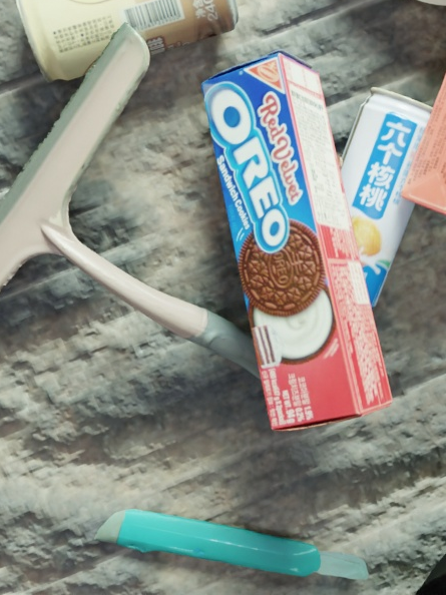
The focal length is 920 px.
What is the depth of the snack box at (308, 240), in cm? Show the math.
Endpoints: (253, 60), (332, 420)
True size ≈ 21.1 cm
Size in the image = √((332 − 253)² + (420 − 60)²) = 369 px
Depth = focal length × true size / size in the image = 920 × 21.1 / 369 = 52.6 cm
